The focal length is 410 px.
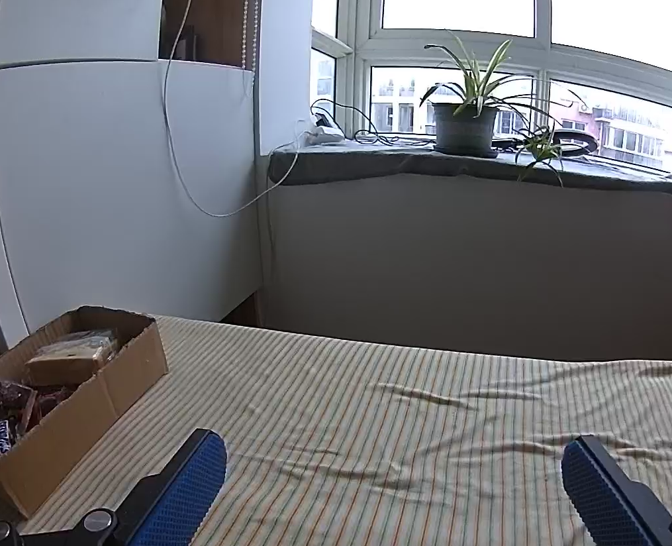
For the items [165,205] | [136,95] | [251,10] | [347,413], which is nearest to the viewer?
[347,413]

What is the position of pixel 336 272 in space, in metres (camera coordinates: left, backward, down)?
(0.000, -0.895, -0.001)

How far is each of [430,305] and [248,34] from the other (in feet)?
2.343

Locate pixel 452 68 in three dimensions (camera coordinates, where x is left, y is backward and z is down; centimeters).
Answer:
(-40.1, -133.1, -76.7)

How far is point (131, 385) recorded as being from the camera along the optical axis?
36.1 centimetres

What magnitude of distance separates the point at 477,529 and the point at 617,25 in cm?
169.8

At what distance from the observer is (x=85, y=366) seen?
0.353 meters

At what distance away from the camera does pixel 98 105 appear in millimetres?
458

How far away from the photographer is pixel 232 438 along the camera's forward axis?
1.066 feet

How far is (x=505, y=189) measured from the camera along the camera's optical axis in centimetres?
72.3

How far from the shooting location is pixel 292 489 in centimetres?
27.2

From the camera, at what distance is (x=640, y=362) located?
0.370 meters

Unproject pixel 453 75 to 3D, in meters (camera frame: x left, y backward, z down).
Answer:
(-0.409, -1.354, -0.751)

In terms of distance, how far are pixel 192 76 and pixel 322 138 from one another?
0.504 m

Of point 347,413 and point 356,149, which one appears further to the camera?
point 356,149

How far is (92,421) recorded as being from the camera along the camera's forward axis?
305mm

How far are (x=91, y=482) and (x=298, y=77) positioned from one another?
1.006 m

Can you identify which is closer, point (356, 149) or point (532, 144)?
point (532, 144)

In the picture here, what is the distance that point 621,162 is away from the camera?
1207 millimetres

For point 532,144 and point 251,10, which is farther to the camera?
point 251,10

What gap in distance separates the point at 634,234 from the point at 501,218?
0.286 metres

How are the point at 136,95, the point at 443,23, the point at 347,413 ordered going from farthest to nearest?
the point at 443,23 → the point at 136,95 → the point at 347,413

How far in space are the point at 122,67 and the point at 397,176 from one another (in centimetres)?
54.5
